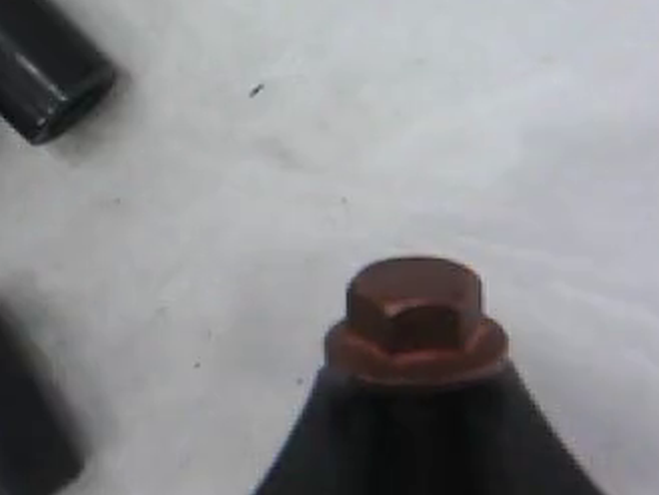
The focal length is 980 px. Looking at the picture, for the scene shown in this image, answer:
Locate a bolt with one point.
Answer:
(415, 323)

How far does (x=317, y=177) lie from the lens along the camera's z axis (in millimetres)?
170

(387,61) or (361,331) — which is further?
(387,61)

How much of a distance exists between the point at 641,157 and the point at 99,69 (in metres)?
0.09

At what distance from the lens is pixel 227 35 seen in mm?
166

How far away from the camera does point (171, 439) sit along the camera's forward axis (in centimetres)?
17.8

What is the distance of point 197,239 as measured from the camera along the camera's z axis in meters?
0.17

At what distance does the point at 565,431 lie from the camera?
0.18 metres

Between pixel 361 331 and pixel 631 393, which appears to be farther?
pixel 631 393

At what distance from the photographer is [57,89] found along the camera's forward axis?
0.15 m

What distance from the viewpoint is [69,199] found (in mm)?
172

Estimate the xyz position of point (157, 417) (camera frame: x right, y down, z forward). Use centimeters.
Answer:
(-2.9, 2.9, 17.8)

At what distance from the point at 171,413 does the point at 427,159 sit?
62 mm

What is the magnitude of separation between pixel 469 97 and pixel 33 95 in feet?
0.23

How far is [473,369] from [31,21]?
91 millimetres

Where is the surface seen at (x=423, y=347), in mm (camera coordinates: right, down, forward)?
(10, 10, 103)

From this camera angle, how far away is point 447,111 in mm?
168
